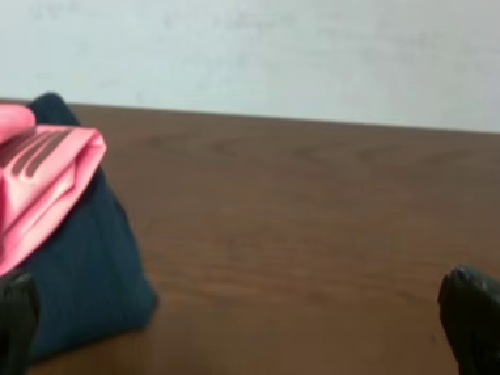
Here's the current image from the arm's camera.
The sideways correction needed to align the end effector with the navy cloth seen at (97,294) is 9.7 centimeters left.
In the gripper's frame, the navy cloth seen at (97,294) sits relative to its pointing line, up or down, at 14.6 centimeters down.
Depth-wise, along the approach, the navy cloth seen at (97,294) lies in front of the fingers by 13.8 centimeters.
